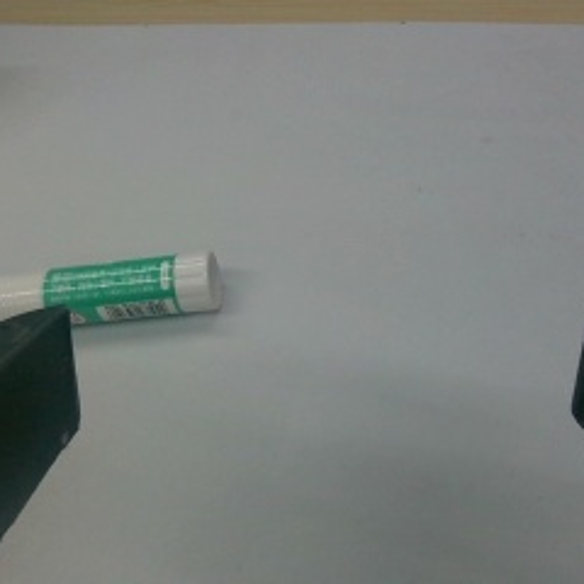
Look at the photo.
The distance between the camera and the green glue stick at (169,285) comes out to 21 cm.
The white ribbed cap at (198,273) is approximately 2 cm in width.
